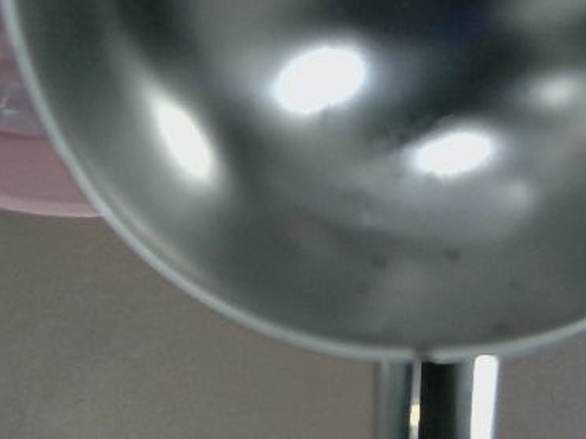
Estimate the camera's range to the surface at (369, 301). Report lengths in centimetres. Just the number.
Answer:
10.0
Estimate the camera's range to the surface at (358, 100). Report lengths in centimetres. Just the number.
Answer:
11.0
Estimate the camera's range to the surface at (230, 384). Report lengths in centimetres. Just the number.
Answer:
31.9
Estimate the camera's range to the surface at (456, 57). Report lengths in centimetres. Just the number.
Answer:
11.0
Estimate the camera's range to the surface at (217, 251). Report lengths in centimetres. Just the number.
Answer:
10.2
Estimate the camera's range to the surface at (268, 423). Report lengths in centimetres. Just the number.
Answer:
32.7
